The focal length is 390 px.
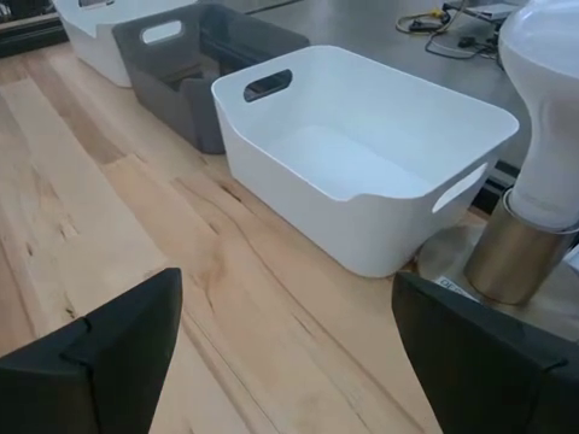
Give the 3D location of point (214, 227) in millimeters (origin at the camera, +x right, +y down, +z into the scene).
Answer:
(-61, 8, 311)

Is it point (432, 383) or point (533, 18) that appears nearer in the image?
point (432, 383)

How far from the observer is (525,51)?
15.9 centimetres

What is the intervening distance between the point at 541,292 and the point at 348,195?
149 mm

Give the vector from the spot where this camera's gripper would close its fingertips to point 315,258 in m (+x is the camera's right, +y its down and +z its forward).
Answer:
(0.018, 0.011, 0.180)

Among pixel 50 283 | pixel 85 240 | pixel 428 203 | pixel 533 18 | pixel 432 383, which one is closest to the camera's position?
pixel 432 383

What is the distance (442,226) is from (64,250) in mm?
279

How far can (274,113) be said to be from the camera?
1.243 ft

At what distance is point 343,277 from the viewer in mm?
278

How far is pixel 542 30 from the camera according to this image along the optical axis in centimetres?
16.4

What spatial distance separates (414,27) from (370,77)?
3.268 metres

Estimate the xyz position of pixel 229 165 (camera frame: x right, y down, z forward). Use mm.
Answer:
(-54, -46, 347)

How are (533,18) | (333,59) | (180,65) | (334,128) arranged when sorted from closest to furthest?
(533,18), (333,59), (334,128), (180,65)

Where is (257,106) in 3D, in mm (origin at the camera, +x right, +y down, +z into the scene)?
(-30, -102, 361)

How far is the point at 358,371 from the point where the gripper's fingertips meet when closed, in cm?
14.4

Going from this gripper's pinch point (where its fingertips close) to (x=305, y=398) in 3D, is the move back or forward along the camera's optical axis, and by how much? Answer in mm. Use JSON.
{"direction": "forward", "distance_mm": 107}

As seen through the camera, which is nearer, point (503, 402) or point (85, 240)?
point (503, 402)

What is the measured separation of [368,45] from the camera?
9.461 ft

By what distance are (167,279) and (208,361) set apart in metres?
0.152

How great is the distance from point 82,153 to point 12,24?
422mm

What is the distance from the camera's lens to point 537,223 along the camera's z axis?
0.212 meters

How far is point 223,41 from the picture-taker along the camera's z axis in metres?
0.498

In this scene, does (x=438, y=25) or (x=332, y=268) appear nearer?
(x=332, y=268)

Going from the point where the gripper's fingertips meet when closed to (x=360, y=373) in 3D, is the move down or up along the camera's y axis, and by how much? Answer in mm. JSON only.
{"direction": "down", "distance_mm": 70}

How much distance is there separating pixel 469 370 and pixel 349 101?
333 millimetres

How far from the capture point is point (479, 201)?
321 mm

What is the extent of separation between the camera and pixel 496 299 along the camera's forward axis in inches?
9.83
